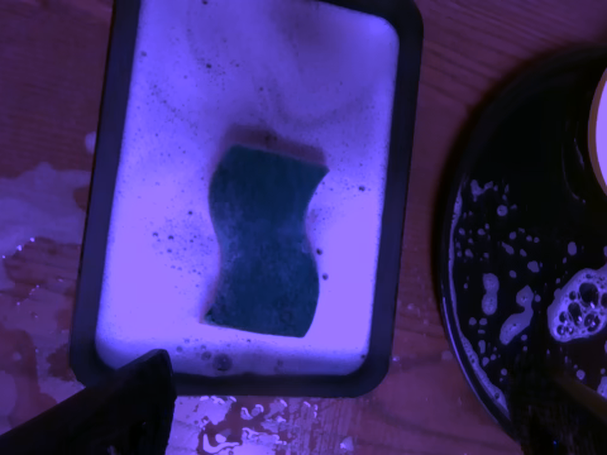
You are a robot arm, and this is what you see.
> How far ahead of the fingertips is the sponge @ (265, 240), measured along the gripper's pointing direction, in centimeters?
15.8 centimetres forward.
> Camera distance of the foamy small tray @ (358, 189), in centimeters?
The depth is 29.3 centimetres.
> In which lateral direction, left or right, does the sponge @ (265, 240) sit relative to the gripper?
Left!
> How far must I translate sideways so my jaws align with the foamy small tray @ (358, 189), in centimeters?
Close to 1.2 centimetres right.
